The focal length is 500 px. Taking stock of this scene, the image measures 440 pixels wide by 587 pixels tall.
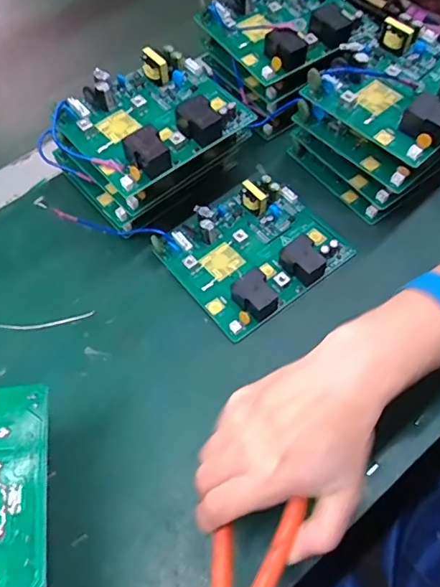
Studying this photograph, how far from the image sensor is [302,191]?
449 millimetres

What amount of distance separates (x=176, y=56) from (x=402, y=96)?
0.187 metres

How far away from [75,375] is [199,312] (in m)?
0.106

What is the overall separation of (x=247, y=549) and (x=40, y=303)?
0.799 ft

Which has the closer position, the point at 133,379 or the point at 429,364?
the point at 429,364

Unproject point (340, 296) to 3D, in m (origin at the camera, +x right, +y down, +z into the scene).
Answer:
(0.096, 0.002, 0.395)

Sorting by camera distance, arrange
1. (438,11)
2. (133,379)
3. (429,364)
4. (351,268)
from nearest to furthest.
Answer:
(429,364) < (133,379) < (351,268) < (438,11)

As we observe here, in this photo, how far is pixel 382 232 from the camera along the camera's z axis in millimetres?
419

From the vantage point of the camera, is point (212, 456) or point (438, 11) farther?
point (438, 11)

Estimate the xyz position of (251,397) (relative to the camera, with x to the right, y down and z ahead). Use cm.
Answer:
(1.7, 5.6, 27.1)

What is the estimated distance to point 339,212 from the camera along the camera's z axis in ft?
1.432

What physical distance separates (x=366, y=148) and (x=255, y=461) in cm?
26.5

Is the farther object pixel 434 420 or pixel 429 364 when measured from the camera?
pixel 434 420

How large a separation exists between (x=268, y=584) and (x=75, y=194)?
0.356 m

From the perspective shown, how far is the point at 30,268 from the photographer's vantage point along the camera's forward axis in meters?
0.429

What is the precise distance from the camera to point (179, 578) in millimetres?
305

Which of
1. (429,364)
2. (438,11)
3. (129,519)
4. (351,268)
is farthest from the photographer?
(438,11)

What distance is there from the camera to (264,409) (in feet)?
0.851

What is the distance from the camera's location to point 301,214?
436 millimetres

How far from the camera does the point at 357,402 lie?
10.12 inches

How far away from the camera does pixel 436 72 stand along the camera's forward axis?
40.7 centimetres

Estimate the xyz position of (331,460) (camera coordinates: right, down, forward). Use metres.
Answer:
(0.055, 0.082, 0.249)

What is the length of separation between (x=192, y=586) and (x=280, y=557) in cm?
8.1
